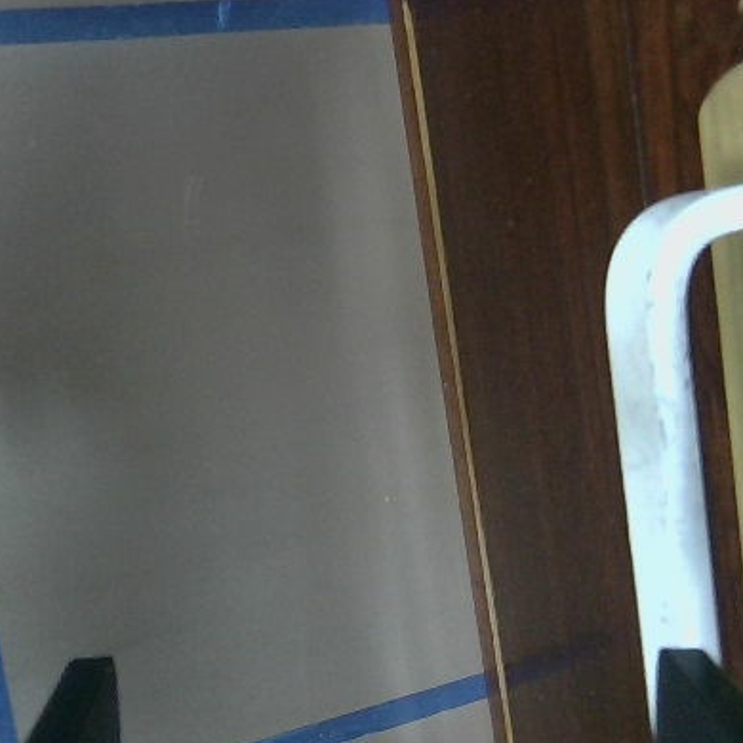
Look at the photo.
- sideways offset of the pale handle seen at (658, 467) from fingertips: 5 centimeters right
